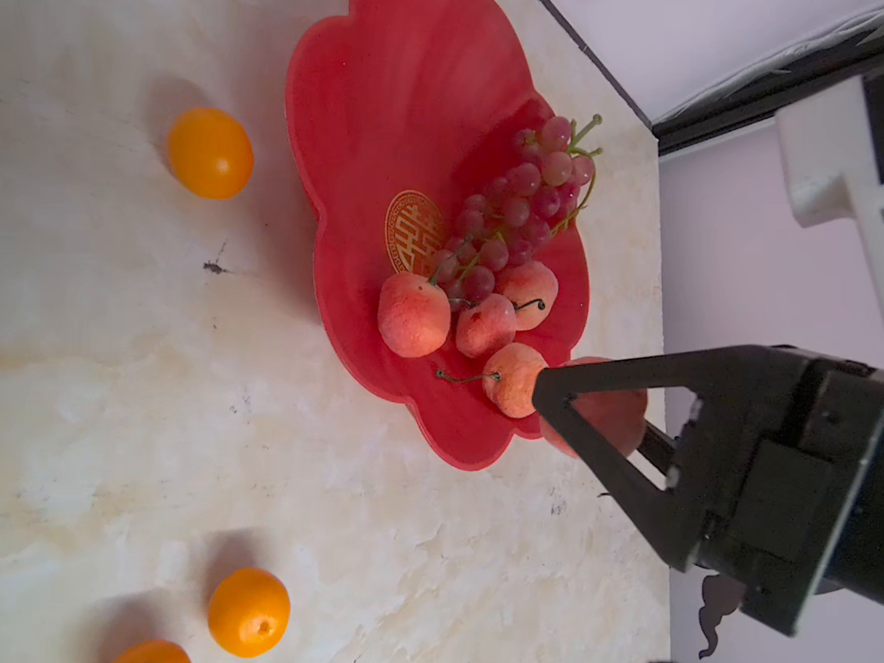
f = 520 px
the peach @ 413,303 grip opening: 1.5 inches
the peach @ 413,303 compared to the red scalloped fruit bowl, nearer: the peach
